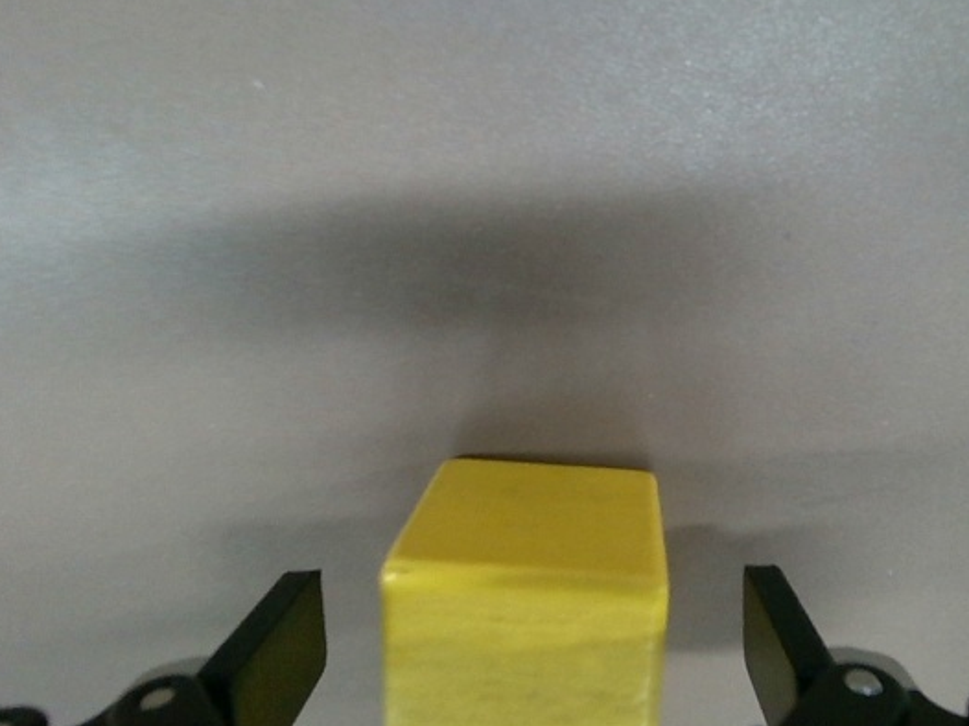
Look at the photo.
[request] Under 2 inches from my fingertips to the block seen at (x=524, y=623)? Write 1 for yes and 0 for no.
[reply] 1
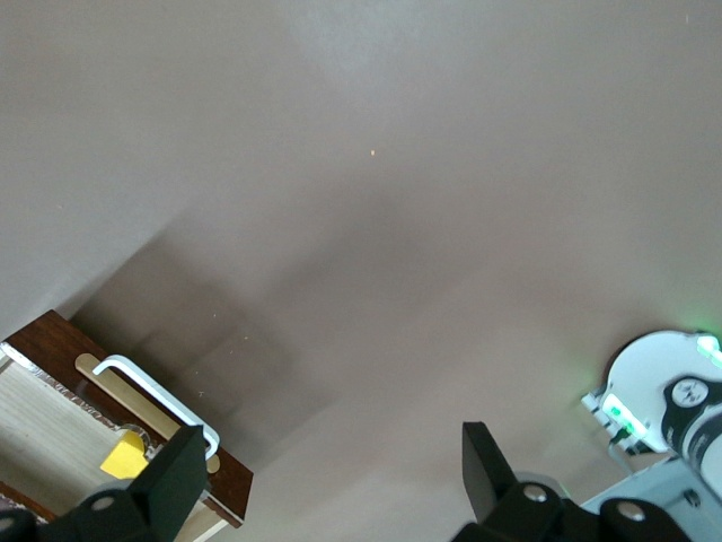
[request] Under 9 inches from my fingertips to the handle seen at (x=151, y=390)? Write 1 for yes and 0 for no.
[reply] 0
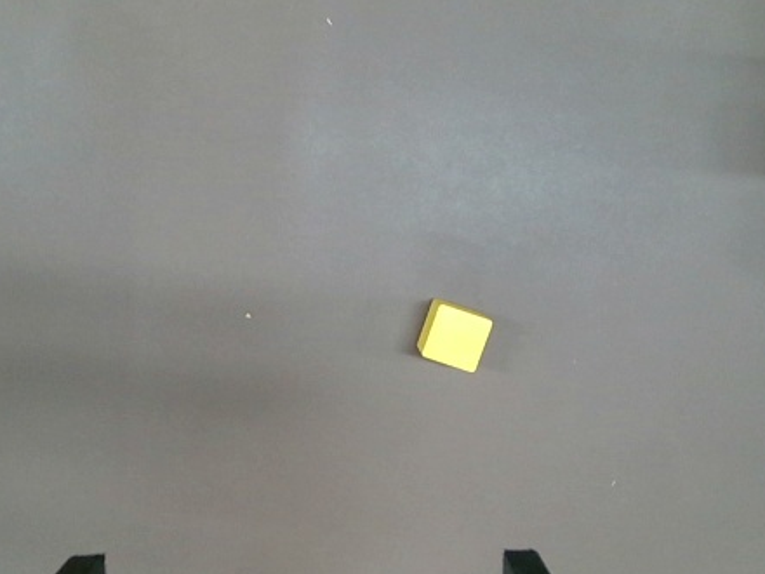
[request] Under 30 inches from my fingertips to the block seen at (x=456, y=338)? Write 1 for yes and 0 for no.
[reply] 1
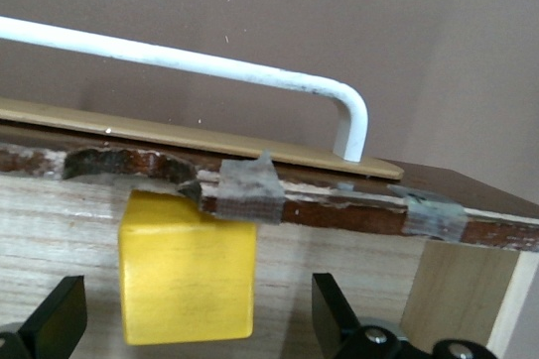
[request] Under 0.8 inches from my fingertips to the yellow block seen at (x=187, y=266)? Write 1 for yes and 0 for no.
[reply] 0
